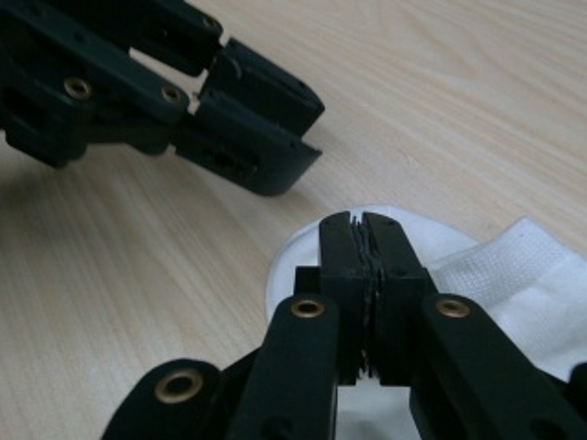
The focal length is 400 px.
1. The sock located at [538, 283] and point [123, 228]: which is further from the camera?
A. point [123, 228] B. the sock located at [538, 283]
A.
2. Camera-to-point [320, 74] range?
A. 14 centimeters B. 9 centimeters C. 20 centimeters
C.
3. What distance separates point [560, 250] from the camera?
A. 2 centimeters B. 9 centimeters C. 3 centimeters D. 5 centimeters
B.
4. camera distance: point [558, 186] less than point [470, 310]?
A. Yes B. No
B.
